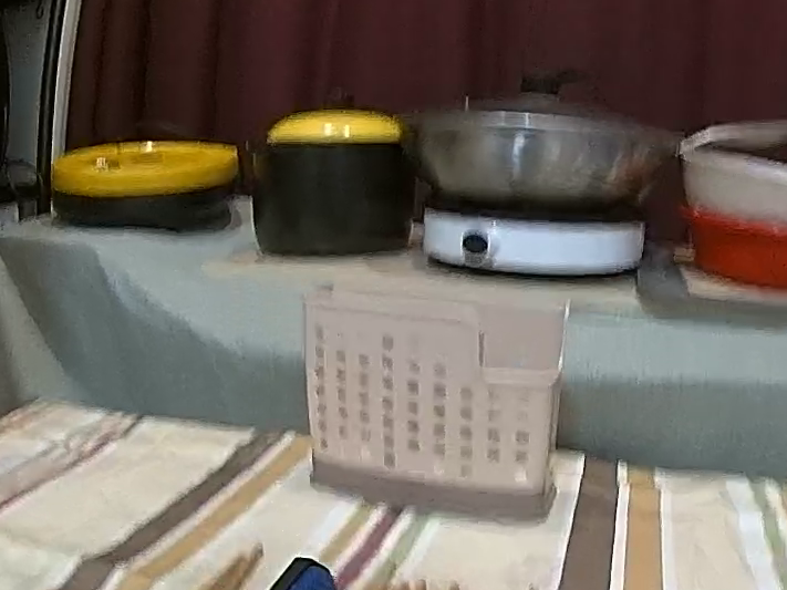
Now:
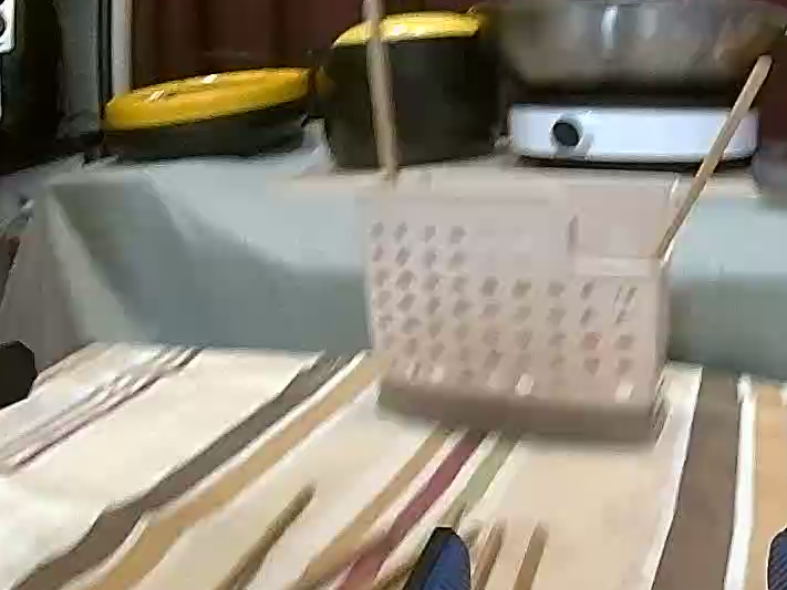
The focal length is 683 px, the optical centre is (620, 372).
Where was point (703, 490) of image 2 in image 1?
[584, 558]
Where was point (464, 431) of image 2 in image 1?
[386, 505]
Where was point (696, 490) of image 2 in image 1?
[579, 558]
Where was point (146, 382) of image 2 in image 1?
[98, 443]
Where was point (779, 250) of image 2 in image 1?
[656, 355]
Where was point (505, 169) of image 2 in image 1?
[419, 270]
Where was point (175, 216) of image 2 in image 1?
[115, 286]
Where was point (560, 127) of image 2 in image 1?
[470, 239]
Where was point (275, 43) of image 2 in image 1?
[207, 115]
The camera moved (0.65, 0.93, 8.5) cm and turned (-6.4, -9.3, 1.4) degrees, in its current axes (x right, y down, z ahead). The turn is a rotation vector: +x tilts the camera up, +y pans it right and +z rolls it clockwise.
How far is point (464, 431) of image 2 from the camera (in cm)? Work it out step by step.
Same point in image 1: (386, 505)
Lens distortion: too large to triangulate
Depth: about 40.5 cm
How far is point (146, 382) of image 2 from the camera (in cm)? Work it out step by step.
Same point in image 1: (98, 443)
Lens distortion: too large to triangulate
Depth: about 45.3 cm
